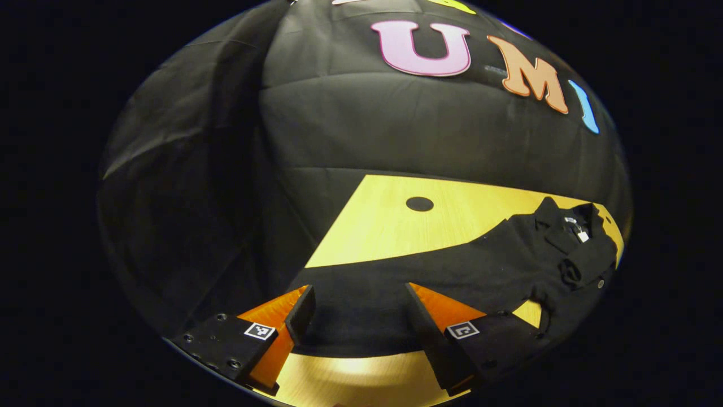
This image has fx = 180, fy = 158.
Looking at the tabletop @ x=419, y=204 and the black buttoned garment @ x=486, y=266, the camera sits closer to the black buttoned garment.
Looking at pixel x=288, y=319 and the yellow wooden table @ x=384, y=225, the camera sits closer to pixel x=288, y=319.
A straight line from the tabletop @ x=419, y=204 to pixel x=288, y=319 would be thirty-three centimetres long.
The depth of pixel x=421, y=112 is forty-two centimetres.
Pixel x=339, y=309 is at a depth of fifteen centimetres.
